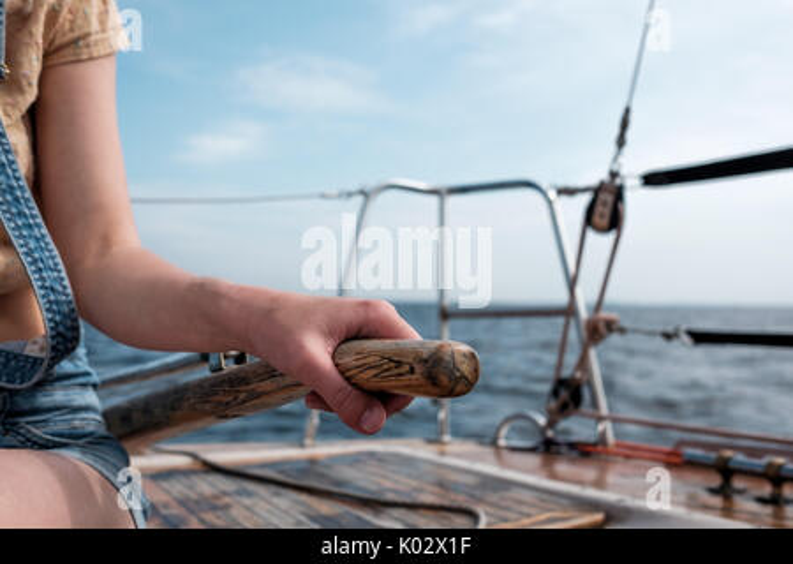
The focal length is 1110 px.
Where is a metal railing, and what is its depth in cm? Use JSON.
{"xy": [480, 314], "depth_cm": 273.8}
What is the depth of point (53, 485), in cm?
112.1
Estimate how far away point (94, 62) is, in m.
1.256
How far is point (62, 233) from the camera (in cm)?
123.0
